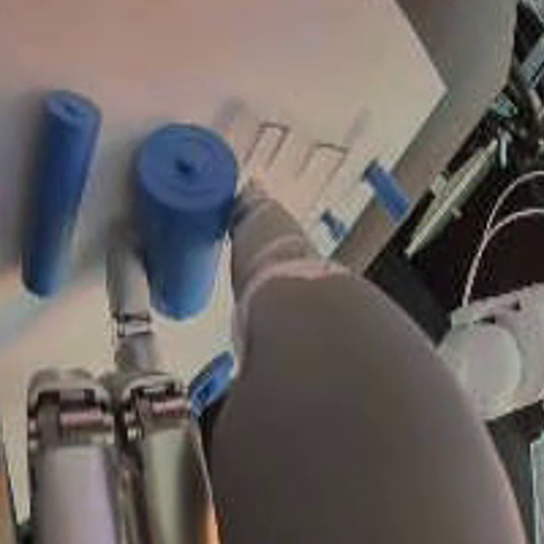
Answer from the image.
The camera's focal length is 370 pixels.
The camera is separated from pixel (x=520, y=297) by 382 millimetres.
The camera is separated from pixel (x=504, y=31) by 355 millimetres.
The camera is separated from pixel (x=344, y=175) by 255 millimetres.
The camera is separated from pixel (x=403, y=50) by 201 millimetres.
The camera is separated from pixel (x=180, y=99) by 111 millimetres.
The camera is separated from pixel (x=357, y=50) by 165 millimetres.
